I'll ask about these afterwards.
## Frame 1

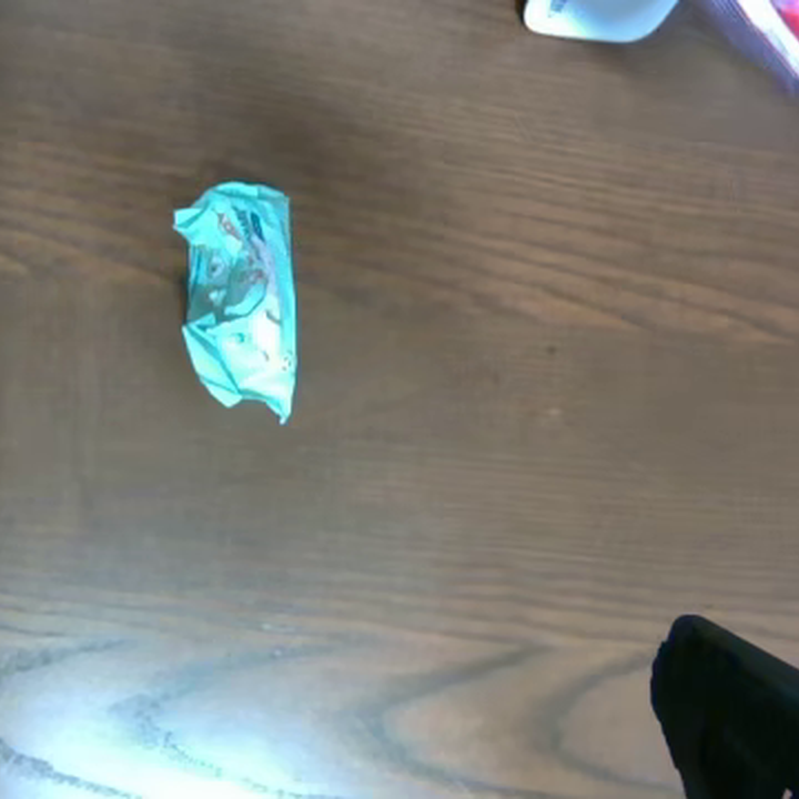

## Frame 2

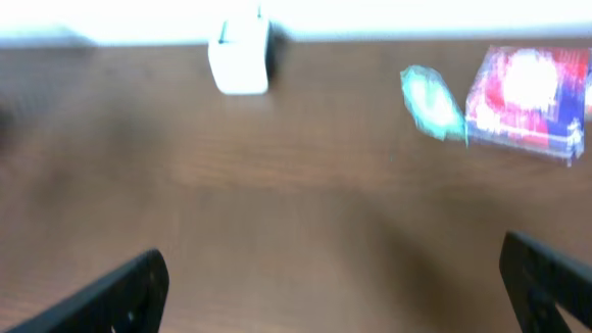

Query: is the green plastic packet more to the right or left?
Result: right
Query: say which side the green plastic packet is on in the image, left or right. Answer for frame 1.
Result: left
